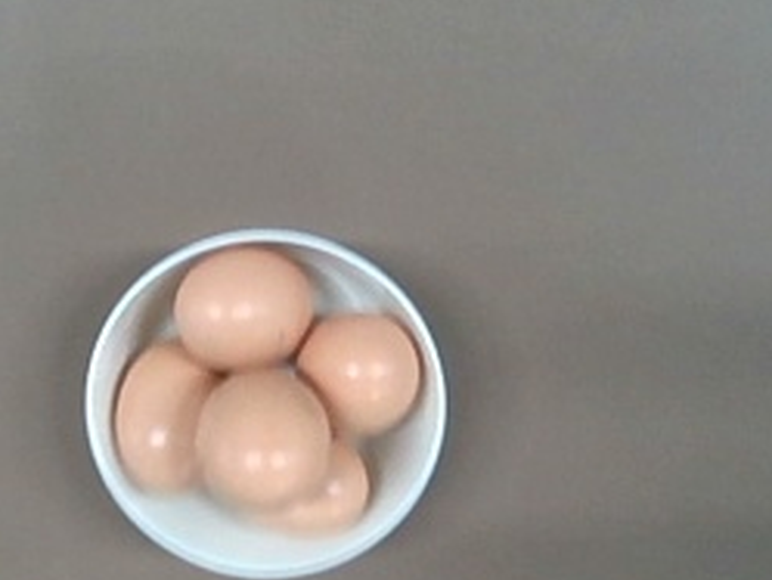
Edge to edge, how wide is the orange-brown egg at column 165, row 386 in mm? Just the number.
29
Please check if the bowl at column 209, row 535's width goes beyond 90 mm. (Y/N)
Y
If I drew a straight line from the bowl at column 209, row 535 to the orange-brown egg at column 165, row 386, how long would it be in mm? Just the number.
57
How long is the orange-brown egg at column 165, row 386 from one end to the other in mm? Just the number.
49
